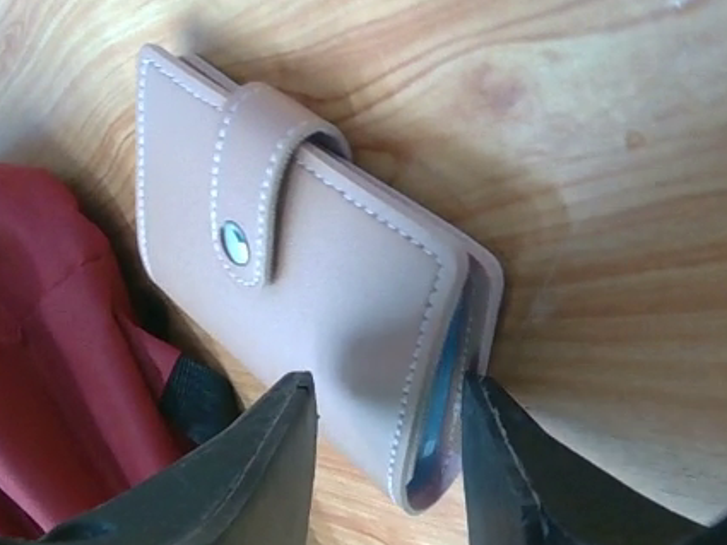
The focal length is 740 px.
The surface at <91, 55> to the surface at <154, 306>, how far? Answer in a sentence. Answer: My estimate is 9.2 cm.
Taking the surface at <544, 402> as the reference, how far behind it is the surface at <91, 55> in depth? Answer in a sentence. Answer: It's 8.7 cm deeper.
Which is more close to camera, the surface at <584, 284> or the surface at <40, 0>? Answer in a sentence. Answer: The surface at <584, 284> is closest.
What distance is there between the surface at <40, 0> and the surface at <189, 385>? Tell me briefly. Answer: Roughly 13.3 cm.
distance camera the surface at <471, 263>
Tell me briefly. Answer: Close to 12.9 cm.
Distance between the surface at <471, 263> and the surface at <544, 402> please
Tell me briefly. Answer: About 3.3 cm, straight-line.
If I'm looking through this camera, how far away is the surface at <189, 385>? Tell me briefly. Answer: Roughly 25.4 cm from the viewpoint.
